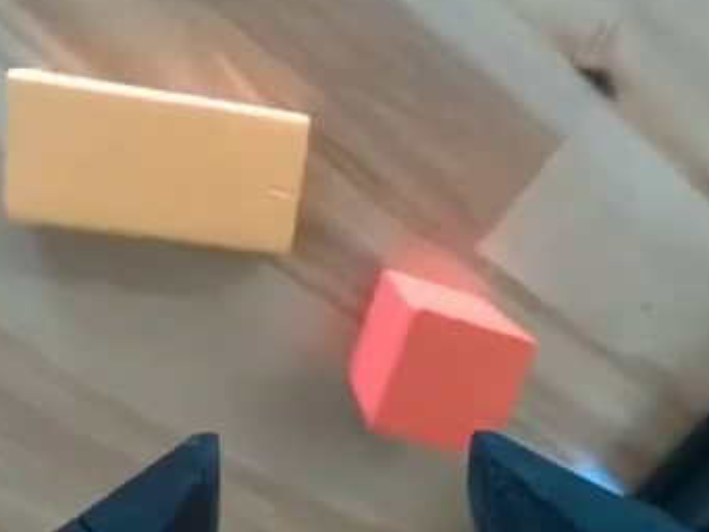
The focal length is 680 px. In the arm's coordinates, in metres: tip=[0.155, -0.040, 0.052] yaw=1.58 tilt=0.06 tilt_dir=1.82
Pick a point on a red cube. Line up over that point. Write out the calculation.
Red cube: at (443, 358)
Going straight down, the gripper lands at: (315, 326)
Error right in the image ≈ 0.024 m
Error up in the image ≈ 0.002 m
Image right, in the arm's axes = (cos(yaw), sin(yaw)) = (cos(1.58), sin(1.58)) = (-0.009, 1.000)
Image up, in the arm's axes = (-sin(yaw), cos(yaw)) = (-1.000, -0.009)
Move = error right × image right + error up × image up = 0.024 × (-0.009, 1.000) + 0.002 × (-1.000, -0.009) = (-0.002, 0.024) m
New position = tip + move = (0.155, -0.040) + (-0.002, 0.024) = (0.153, -0.016) m
Distance to move = √((-0.002)² + 0.024²) = 0.024 m
Lined up already (within 0.02 m)? 0.024 ≥ 0.02, so no
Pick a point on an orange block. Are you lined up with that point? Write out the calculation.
Orange block: at (154, 161)
Going straight down, the gripper lands at: (315, 326)
Error right in the image ≈ -0.037 m
Error up in the image ≈ 0.042 m
Image right, in the arm's axes = (cos(yaw), sin(yaw)) = (cos(1.58), sin(1.58)) = (-0.009, 1.000)
Image up, in the arm's axes = (-sin(yaw), cos(yaw)) = (-1.000, -0.009)
Move = error right × image right + error up × image up = -0.037 × (-0.009, 1.000) + 0.042 × (-1.000, -0.009) = (-0.042, -0.037) m
New position = tip + move = (0.155, -0.040) + (-0.042, -0.037) = (0.113, -0.077) m
Distance to move = √((-0.042)² + (-0.037)²) = 0.056 m
Lined up (within 0.02 m)? 0.056 ≥ 0.02, so no
